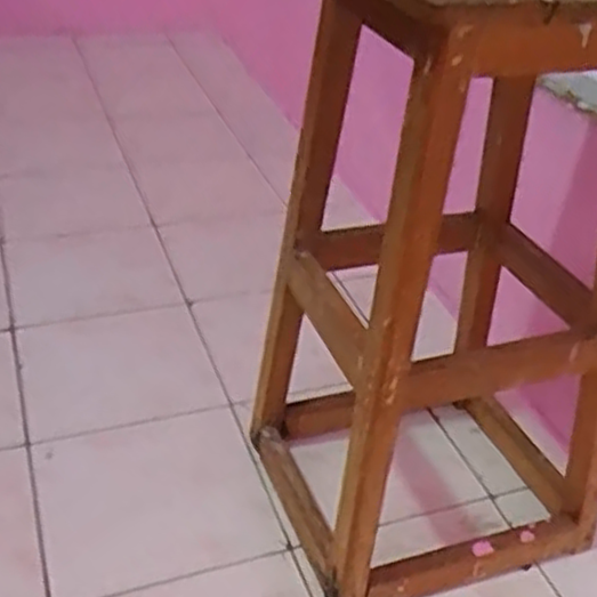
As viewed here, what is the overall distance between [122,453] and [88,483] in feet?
0.23

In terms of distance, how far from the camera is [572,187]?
3.766ft

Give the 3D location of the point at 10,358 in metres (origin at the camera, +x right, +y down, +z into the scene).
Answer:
(-0.465, 0.099, 1.360)

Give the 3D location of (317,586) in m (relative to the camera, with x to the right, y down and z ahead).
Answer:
(0.024, 0.363, 1.016)

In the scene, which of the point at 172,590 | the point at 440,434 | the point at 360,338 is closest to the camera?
the point at 360,338

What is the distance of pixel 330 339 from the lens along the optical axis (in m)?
1.02

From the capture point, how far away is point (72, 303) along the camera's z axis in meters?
1.46

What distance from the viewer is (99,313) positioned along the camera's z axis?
145.6 centimetres

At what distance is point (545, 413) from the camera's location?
1295 millimetres

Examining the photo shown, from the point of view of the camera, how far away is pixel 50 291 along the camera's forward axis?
1476 millimetres

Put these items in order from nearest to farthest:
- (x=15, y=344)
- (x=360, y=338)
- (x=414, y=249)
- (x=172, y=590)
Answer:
(x=414, y=249) → (x=360, y=338) → (x=172, y=590) → (x=15, y=344)

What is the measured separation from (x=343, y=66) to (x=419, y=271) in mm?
258

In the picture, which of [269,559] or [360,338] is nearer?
[360,338]

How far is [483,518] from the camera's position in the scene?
1.09 meters

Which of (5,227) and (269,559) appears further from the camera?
(5,227)

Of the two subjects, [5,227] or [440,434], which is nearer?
[440,434]

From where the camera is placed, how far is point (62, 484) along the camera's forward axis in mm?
1159

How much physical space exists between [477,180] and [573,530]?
466 mm

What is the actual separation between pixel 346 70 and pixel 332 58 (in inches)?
0.96

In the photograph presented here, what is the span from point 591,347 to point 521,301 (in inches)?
13.09

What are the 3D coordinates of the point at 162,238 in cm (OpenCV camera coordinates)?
(-27.8, -12.3, 172.4)

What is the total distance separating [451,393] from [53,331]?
0.82 m

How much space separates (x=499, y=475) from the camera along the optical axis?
47.22 inches
